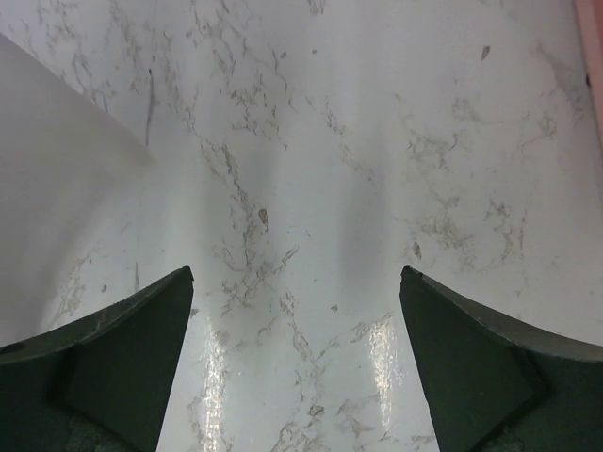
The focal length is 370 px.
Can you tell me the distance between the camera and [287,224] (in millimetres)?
307

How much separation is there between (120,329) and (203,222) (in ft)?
0.76

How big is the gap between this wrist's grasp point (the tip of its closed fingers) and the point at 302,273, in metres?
0.15

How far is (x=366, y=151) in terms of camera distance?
30.6 centimetres

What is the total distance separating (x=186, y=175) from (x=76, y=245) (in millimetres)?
118

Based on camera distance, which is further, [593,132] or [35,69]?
[35,69]

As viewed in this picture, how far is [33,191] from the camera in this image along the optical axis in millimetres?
338

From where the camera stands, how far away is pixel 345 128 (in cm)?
30.9

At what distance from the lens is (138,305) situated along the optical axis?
0.10 metres

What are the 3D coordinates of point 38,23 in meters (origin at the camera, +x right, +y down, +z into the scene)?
(-0.254, -0.198, 0.354)

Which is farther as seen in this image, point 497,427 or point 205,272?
point 205,272

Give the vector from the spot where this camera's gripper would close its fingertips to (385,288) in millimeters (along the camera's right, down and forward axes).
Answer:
(71, 28, 144)

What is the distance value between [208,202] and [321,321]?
0.14m

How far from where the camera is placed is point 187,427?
0.987 ft

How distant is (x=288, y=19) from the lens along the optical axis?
32.5cm

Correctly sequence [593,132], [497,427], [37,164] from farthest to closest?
[37,164] > [593,132] > [497,427]

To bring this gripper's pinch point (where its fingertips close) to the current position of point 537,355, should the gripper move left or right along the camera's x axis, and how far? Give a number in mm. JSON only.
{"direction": "right", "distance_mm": 44}

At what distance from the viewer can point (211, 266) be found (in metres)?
0.31

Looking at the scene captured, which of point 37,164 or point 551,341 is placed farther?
point 37,164

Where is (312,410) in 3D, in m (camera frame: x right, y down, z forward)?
(0.010, 0.146, 0.291)

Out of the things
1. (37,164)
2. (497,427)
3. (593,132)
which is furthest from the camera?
(37,164)

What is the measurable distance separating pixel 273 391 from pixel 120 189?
0.22m

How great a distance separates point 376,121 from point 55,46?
313 mm

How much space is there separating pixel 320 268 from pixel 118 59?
0.884 feet

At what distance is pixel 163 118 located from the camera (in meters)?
0.33

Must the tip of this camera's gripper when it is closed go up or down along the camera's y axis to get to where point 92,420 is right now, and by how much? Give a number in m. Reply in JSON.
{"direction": "down", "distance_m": 0.021}

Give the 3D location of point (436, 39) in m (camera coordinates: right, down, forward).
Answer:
(0.116, -0.158, 0.308)
